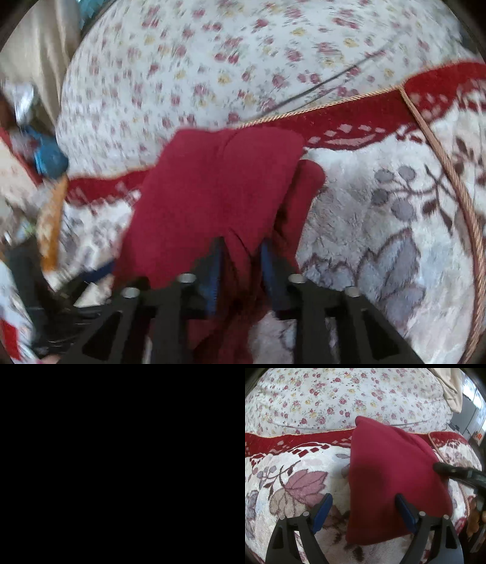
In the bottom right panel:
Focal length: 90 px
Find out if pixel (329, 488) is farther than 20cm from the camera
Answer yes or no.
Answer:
no
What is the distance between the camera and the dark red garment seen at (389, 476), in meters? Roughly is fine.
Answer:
0.12m
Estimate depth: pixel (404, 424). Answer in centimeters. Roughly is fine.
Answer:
37cm
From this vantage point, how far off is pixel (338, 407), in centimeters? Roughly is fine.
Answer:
28cm
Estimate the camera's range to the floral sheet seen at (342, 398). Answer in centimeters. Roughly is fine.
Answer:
27cm
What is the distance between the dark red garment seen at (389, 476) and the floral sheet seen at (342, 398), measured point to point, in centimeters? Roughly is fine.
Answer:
33cm
